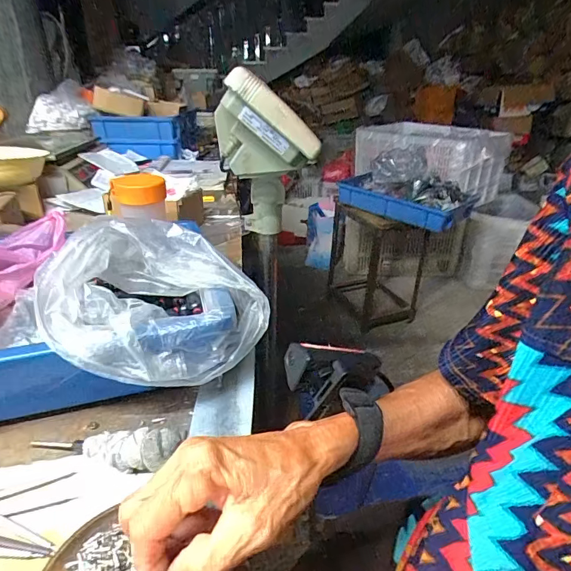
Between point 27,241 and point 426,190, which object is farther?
point 426,190

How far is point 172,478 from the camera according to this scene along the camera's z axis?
0.208 m

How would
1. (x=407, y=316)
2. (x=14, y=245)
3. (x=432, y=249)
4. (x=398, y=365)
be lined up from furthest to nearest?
(x=432, y=249) → (x=407, y=316) → (x=398, y=365) → (x=14, y=245)

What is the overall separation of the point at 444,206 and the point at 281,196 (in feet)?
2.559

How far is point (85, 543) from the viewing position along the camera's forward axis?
0.254 metres

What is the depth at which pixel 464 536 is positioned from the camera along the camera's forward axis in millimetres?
243

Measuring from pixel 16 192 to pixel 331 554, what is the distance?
782 mm

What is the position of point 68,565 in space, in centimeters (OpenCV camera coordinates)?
(-12.7, 16.4, 24.4)

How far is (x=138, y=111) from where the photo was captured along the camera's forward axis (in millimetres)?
1418

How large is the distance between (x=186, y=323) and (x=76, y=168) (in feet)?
2.548

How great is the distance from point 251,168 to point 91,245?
29.8 cm

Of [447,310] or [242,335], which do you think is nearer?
[242,335]

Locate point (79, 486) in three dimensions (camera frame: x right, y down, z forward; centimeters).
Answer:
(-15.1, 14.7, 30.6)

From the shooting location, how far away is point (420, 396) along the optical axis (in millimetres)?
319

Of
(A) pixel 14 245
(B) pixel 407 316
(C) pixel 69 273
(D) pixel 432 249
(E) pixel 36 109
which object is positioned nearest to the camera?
(C) pixel 69 273

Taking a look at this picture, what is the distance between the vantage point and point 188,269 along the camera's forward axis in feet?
1.421

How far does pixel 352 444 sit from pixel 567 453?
112 mm

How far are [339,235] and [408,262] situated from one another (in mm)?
372

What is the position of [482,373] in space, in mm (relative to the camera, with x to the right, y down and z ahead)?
(140, 62, 295)

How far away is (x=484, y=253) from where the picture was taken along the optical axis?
1.857 m

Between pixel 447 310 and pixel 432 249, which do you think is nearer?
pixel 447 310

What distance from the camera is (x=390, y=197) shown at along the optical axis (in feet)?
4.556

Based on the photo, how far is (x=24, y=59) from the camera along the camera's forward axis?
3.695ft
